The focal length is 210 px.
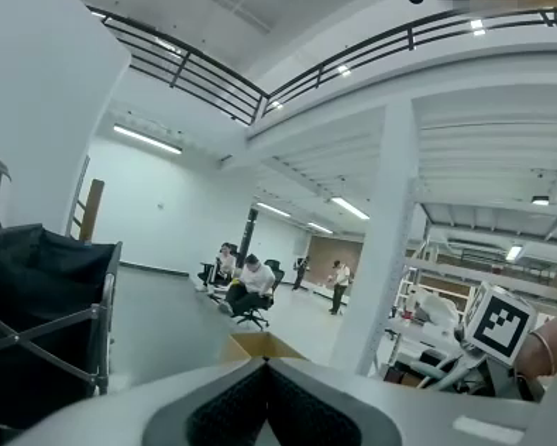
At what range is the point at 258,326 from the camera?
2984 mm

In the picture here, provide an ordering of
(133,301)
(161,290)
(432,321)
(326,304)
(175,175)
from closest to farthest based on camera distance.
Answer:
(432,321)
(133,301)
(161,290)
(175,175)
(326,304)

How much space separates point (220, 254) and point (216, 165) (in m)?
1.889

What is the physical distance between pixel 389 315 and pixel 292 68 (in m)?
5.332

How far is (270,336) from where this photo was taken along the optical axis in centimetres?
160.1

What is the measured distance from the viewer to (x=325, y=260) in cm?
593.9

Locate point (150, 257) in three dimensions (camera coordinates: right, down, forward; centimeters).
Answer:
(-241.2, 59.6, 357.2)

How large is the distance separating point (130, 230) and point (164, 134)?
1.839 meters

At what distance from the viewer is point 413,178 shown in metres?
1.394

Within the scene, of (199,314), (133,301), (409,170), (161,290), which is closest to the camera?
(409,170)

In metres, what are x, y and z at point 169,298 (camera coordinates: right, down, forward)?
(-1.464, 0.987, 2.529)

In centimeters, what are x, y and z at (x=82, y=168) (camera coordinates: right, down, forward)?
(-126.3, -40.6, 108.7)

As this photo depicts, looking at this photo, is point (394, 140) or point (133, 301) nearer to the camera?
point (394, 140)

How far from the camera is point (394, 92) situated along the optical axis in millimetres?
1591

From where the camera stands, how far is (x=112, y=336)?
1.214 m

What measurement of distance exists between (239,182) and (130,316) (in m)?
3.579

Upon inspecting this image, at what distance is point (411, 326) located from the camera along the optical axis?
1.133 meters

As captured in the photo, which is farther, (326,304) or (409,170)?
(326,304)

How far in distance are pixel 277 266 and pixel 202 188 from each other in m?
2.208

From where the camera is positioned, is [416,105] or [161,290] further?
[161,290]

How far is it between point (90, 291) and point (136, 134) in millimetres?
3422

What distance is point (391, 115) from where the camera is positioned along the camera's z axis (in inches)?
61.03

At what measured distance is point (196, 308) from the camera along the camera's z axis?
97.73 inches
